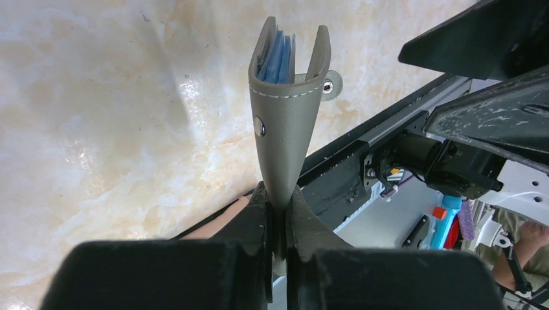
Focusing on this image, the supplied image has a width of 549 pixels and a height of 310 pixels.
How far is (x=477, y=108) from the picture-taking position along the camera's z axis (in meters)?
0.119

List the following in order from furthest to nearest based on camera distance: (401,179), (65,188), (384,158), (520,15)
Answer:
(401,179)
(384,158)
(65,188)
(520,15)

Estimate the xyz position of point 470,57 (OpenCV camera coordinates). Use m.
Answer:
(0.123, -0.063, 0.178)

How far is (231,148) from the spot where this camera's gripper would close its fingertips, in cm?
12.7

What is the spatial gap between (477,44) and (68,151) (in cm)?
27.0

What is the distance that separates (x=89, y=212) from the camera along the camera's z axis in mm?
202

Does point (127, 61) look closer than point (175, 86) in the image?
Yes

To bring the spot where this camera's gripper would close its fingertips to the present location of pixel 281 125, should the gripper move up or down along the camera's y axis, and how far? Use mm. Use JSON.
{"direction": "up", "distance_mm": 29}

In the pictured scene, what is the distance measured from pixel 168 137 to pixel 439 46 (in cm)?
20.3

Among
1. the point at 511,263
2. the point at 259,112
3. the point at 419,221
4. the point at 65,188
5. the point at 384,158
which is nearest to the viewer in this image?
the point at 511,263

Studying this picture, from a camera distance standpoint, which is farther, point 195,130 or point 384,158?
point 384,158

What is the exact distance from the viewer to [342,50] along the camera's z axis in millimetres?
318

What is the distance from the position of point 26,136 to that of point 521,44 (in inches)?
12.00

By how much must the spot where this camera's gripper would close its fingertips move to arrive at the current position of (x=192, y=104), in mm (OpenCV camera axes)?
(-70, -60, 76)

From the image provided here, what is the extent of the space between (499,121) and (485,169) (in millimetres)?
299

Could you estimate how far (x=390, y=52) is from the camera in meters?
0.383

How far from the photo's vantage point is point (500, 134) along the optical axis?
125 mm

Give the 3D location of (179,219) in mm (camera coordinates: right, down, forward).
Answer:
(-91, 59, 254)

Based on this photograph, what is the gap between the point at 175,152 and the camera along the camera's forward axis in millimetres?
230

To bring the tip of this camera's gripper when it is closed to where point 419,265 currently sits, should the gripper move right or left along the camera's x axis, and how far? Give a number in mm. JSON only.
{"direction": "right", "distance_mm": 16}

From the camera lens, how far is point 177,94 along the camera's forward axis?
21.5cm

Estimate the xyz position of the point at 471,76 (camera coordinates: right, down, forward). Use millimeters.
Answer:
(129, -53, 186)

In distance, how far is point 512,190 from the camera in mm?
356

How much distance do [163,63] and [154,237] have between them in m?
0.147

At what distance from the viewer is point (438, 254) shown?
0.106ft

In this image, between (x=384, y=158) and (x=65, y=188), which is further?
(x=384, y=158)

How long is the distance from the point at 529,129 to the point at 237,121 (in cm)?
20.3
